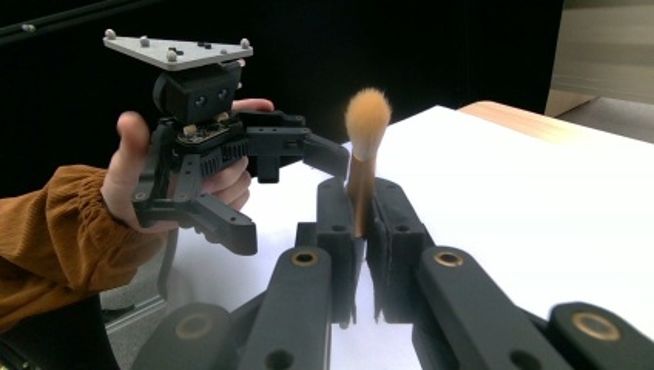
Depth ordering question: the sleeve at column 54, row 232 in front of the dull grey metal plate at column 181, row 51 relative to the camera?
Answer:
nope
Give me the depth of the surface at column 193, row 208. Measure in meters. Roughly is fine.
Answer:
It's roughly 0.18 meters from the lens.
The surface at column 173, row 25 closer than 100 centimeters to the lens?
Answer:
yep
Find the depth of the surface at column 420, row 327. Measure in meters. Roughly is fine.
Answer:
About 0.08 meters from the camera.
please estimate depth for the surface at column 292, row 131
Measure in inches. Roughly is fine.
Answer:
Looks like 10 inches.
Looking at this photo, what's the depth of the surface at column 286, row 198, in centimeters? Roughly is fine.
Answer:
That's 48 centimeters.
